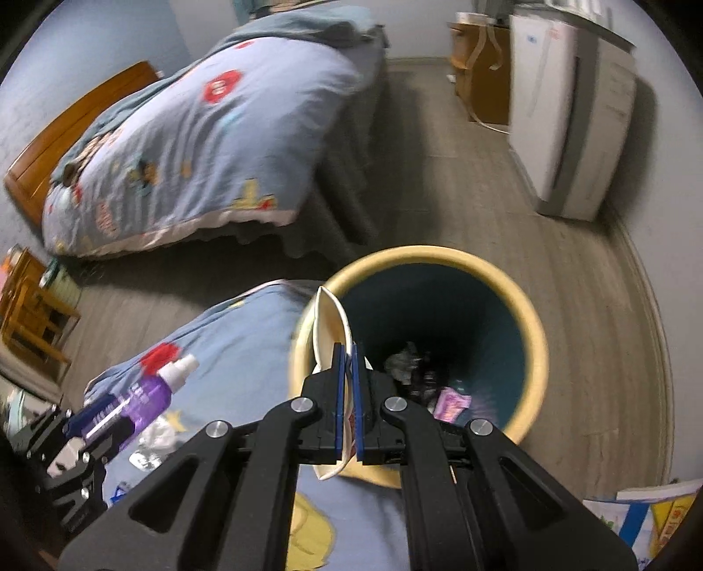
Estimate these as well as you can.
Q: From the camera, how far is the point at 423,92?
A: The point at 423,92 sits 129.8 cm from the camera.
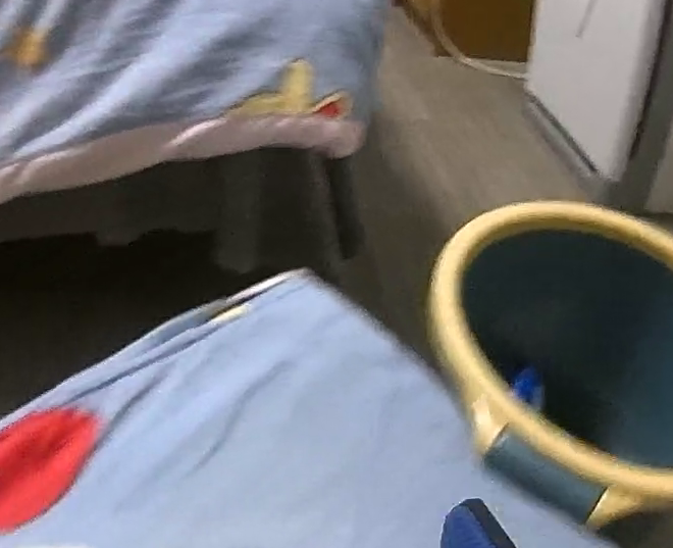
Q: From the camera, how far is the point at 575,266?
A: The point at 575,266 sits 49.1 cm from the camera.
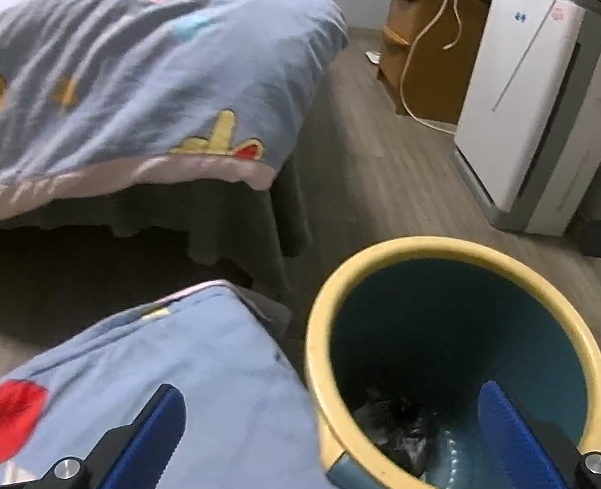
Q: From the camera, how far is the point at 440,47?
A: The point at 440,47 sits 111.8 cm from the camera.
